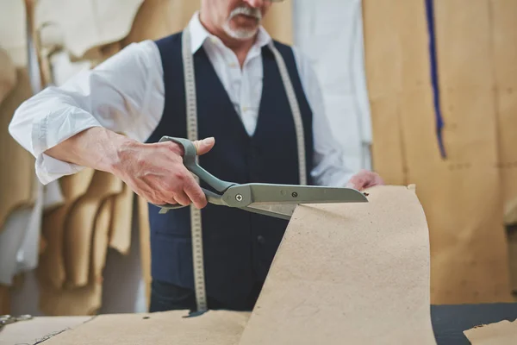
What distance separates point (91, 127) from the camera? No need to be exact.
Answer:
approx. 1.3 m
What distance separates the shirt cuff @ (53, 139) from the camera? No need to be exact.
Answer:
approx. 1.3 m
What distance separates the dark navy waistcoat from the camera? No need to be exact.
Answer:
approx. 1.5 m
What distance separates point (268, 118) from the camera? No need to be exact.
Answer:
approx. 1.6 m
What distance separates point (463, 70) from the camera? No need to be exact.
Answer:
approx. 1.9 m
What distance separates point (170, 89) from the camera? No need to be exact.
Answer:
approx. 1.5 m
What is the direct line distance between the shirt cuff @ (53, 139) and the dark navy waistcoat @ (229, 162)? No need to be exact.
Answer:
approx. 0.4 m
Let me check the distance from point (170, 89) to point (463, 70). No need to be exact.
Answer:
approx. 0.8 m
